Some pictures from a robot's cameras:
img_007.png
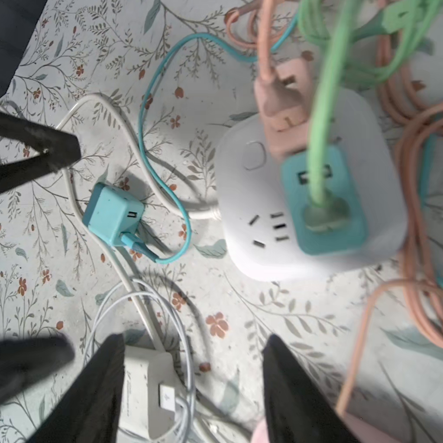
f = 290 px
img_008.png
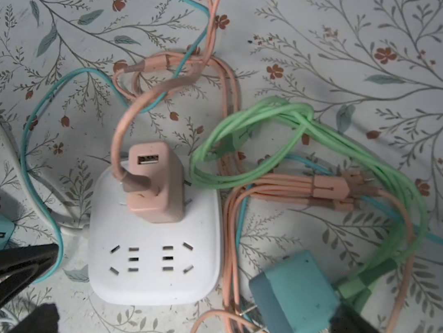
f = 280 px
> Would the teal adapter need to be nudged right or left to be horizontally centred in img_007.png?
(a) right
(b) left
a
